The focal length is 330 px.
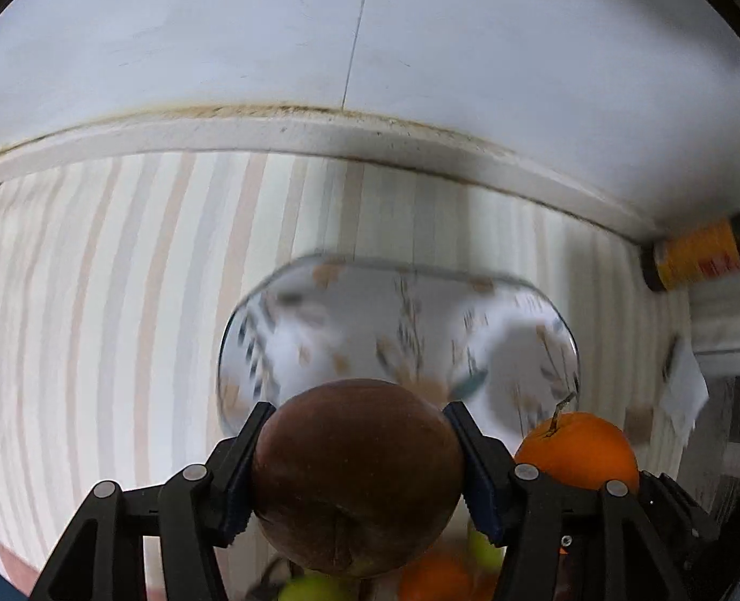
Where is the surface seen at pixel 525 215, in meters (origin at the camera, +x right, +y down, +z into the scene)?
(0.145, -0.081, 0.276)

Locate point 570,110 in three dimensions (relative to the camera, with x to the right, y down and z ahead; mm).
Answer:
(139, -134, 169)

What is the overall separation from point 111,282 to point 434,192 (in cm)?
27.1

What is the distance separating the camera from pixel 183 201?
0.720ft

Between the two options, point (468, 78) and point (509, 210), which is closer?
point (468, 78)

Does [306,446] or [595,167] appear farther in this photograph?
[595,167]

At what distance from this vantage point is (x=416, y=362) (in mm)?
226

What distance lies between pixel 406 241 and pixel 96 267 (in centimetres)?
25.3

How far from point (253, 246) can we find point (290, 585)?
25.8 centimetres

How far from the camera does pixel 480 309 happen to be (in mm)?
240

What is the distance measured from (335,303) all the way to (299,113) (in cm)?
14.0

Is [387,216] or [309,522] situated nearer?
[309,522]

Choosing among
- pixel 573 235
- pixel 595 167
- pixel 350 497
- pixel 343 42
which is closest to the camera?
pixel 350 497

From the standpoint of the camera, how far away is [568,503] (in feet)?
0.20

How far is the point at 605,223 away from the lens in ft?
0.95

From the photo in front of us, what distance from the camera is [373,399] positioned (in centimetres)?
8.4

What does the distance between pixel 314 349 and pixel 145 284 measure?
13.8 cm

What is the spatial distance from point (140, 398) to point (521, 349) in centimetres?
29.6

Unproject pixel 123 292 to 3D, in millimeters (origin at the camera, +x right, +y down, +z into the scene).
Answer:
(-186, -9, 199)

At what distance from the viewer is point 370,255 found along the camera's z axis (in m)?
0.24

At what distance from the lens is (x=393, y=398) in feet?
0.28

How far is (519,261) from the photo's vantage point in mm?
266

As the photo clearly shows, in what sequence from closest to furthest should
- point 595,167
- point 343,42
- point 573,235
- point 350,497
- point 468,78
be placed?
point 350,497 < point 343,42 < point 468,78 < point 595,167 < point 573,235
